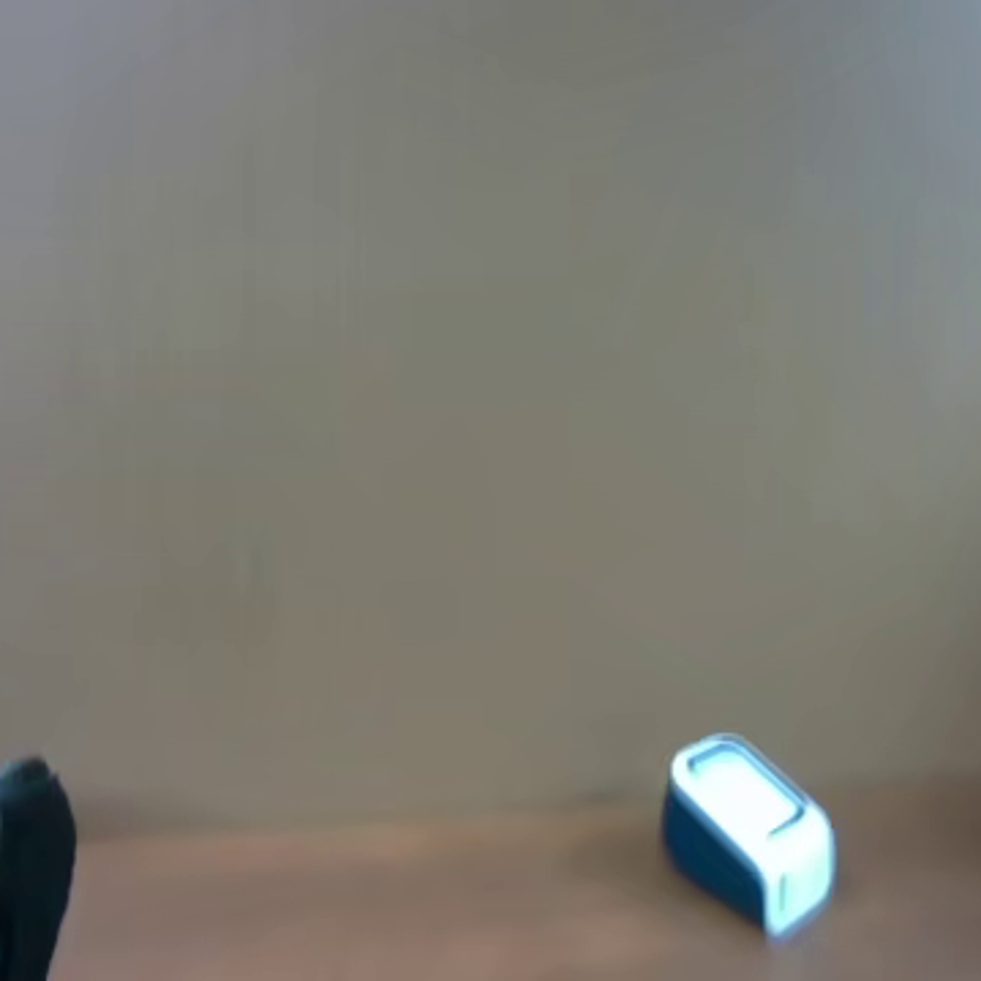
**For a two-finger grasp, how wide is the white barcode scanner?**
Approximately 143 mm.

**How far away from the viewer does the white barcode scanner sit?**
Roughly 636 mm from the viewpoint.

